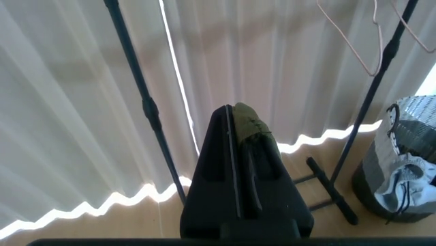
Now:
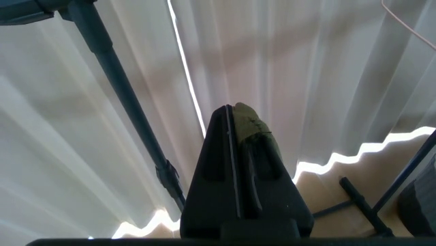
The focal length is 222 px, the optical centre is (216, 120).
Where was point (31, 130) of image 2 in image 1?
[44, 91]
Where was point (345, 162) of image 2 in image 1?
[310, 143]
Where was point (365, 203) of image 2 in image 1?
[325, 177]
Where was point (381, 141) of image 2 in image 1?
[344, 129]
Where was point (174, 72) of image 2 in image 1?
[160, 48]
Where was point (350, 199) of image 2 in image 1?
[313, 174]
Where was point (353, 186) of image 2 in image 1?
[317, 164]
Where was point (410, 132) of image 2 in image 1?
[368, 121]
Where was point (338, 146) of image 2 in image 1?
[304, 129]
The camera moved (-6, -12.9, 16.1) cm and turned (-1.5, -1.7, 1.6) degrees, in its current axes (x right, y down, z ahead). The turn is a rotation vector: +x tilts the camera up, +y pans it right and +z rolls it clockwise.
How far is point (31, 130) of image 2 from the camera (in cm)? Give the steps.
In image 1: (44, 91)
Lens distortion: small
Without the rotation = (44, 91) rotated by (1.5, 1.7, -1.6) degrees = (53, 90)
Shift in y = 90 - 130 = -40 px
Pixels from centre = 90 - 120 = -30 px
Depth = (focal length * move down - pixels from centre * move ahead) / shift = (222 * (-12.9) - (-30) * 16.1) / (-40) = (-2863.8 - (-483)) / (-40) = -2380.8 / (-40) = 59.5 cm
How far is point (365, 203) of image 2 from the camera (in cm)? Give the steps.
In image 1: (325, 177)
Lens distortion: small
Without the rotation = (325, 177) rotated by (1.5, 1.7, -1.6) degrees = (334, 168)
Shift in y = 168 - 203 = -35 px
Pixels from centre = 168 - 120 = 48 px
Depth = (focal length * move down - pixels from centre * move ahead) / shift = (222 * (-12.9) - 48 * 16.1) / (-35) = (-2863.8 - 772.8) / (-35) = -3636.6 / (-35) = 103.9 cm
